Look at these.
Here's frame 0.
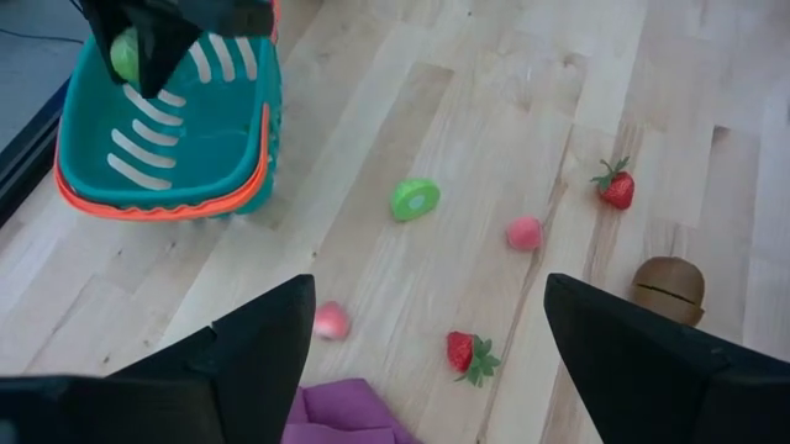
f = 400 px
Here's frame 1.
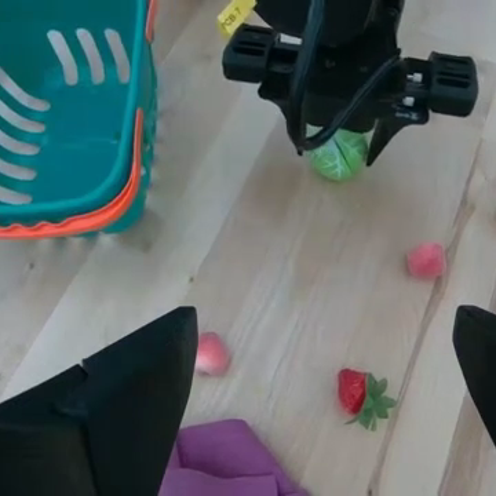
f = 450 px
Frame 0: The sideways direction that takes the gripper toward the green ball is left.
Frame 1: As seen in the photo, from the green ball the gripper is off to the left.
